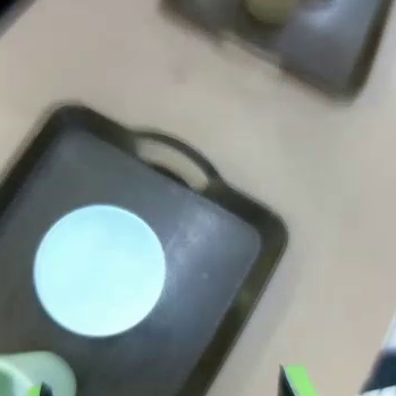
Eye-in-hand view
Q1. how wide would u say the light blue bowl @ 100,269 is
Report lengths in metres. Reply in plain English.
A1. The true width of the light blue bowl @ 100,269 is 0.116 metres.

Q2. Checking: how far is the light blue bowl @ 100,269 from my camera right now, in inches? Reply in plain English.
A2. Seen from the camera, the light blue bowl @ 100,269 lies at a depth of 13.9 inches.

